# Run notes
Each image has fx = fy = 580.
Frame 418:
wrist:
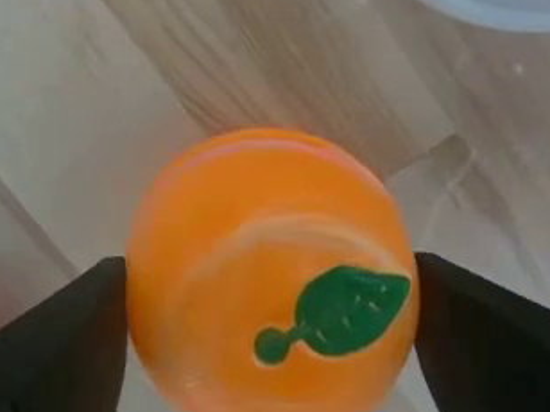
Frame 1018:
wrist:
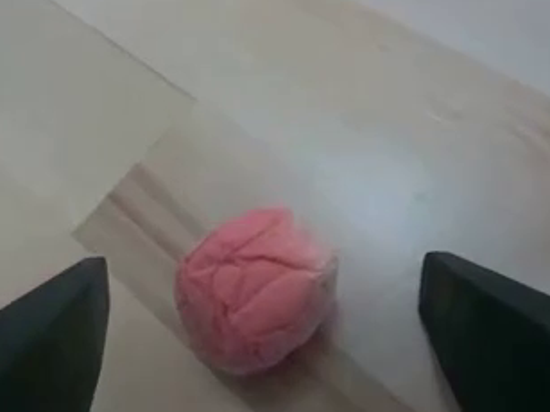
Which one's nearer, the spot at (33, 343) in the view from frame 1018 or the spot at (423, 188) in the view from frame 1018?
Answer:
spot at (33, 343) in the view from frame 1018
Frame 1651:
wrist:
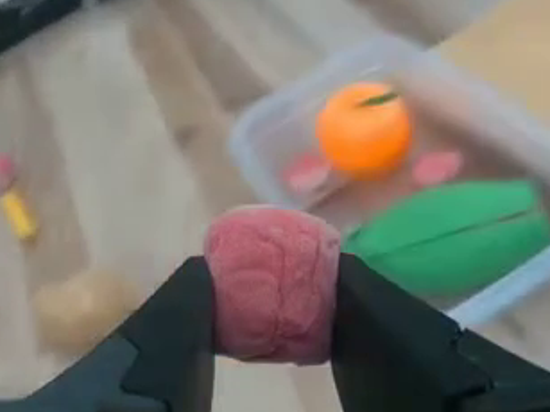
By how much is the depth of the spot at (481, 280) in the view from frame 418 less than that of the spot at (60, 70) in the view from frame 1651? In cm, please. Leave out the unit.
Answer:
44.9
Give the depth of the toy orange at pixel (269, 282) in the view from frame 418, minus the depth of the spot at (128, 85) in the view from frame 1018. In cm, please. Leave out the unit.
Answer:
-4.7
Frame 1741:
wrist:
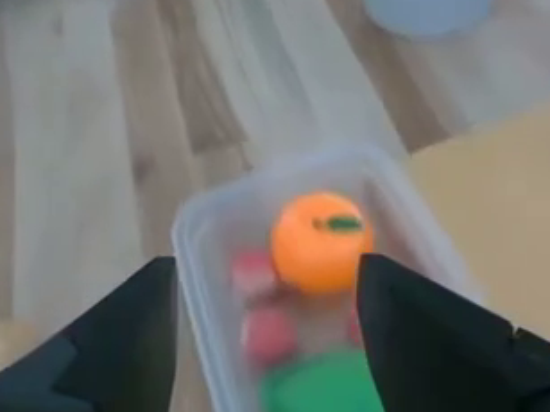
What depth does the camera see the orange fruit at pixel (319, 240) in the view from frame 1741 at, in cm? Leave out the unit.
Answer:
29.1
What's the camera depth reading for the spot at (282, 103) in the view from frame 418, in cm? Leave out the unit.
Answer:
12.4
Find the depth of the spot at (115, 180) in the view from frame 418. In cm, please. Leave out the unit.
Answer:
12.8
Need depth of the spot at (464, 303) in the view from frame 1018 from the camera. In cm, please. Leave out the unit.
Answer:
9.6
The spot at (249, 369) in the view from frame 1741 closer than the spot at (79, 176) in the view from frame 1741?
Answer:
Yes
